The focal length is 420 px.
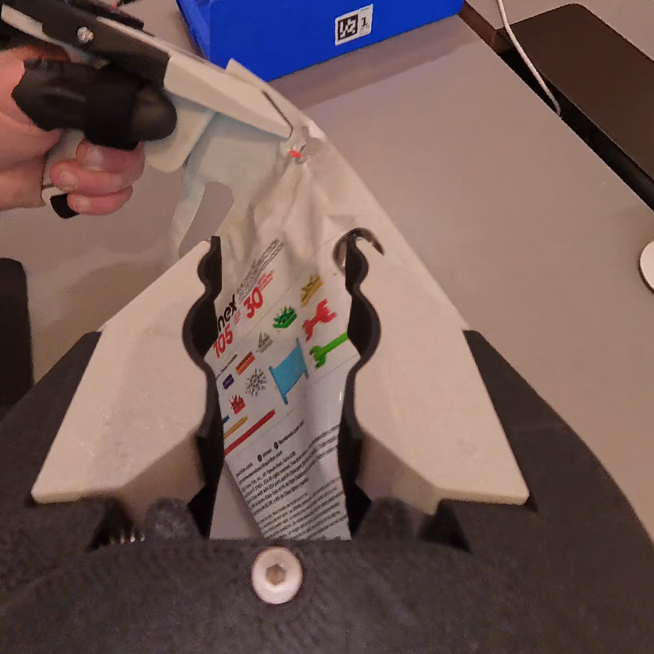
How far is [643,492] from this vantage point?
0.286 metres

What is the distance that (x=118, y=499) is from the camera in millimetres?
62

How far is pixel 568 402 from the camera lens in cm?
30.4

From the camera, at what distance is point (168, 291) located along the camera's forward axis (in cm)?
10.0

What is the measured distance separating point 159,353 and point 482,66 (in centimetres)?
47.1

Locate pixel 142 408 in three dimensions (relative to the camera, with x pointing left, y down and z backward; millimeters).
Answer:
(33, 14, -73)

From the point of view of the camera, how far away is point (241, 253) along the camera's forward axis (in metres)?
0.208

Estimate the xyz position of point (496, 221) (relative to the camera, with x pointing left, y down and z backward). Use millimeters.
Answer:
(-135, -88, -355)

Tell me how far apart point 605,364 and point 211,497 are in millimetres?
277

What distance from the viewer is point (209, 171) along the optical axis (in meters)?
0.232

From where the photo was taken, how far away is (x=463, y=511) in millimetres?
66

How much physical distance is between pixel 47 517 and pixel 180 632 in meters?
0.026

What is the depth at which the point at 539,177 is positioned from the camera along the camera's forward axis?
0.370 meters

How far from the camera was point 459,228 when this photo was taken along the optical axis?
0.353 metres

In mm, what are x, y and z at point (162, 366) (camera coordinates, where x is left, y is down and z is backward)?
(33, 7, -81)
